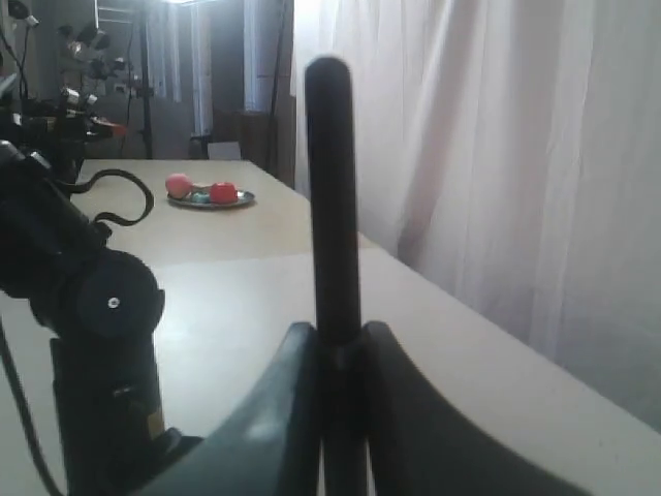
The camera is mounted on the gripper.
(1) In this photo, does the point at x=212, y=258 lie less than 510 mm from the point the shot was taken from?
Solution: No
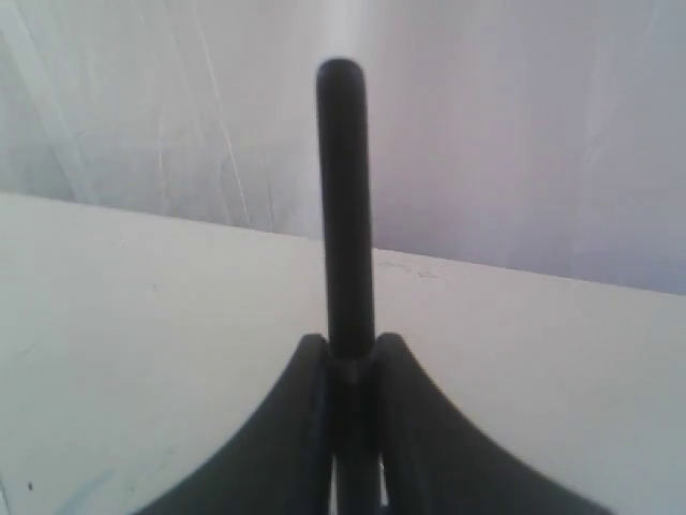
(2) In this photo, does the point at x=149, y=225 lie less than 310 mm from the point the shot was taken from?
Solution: No
